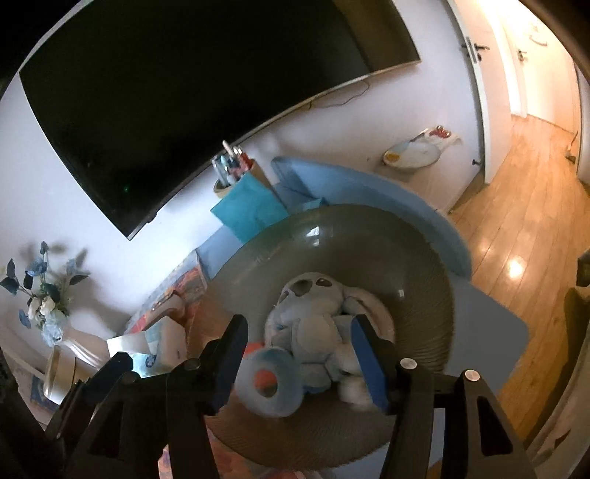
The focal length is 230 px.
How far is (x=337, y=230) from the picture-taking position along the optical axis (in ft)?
0.891

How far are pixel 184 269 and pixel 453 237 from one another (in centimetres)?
52.4

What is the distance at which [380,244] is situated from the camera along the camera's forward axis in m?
0.230

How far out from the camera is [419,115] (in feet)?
2.330

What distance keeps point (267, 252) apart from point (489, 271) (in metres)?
1.186

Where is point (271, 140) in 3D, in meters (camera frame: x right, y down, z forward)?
(-0.065, -0.305, 0.511)

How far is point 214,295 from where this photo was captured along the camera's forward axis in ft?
0.929

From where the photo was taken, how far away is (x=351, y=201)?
1.080 ft

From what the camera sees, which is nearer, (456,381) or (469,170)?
(456,381)

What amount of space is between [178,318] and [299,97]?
49.9cm

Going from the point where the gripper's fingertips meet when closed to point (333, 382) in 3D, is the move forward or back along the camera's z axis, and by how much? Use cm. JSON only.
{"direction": "forward", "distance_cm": 5.5}

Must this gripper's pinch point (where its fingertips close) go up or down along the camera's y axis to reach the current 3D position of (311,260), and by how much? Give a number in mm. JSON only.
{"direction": "up", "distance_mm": 38}

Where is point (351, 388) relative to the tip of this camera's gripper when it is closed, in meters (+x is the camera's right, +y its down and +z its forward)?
(0.042, 0.064, 0.027)

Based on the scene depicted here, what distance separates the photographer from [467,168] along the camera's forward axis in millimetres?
1130

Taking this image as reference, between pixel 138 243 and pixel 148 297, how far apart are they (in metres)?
0.155

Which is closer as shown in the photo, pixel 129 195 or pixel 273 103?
pixel 129 195

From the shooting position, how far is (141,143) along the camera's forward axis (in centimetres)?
28.6

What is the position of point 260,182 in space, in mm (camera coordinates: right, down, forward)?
(-61, -131, 354)

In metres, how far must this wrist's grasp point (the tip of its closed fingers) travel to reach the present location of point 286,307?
0.110

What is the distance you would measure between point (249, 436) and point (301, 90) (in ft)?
1.862

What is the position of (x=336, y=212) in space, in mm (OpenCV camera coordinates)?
(48, -62, 274)

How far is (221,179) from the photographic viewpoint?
1.260 ft

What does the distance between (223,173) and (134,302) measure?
0.428 m

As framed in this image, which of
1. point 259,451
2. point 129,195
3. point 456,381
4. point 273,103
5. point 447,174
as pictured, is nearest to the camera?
point 456,381

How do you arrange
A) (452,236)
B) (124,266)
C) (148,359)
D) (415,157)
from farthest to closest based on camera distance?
(415,157)
(124,266)
(148,359)
(452,236)

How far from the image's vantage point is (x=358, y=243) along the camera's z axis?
25.2 cm
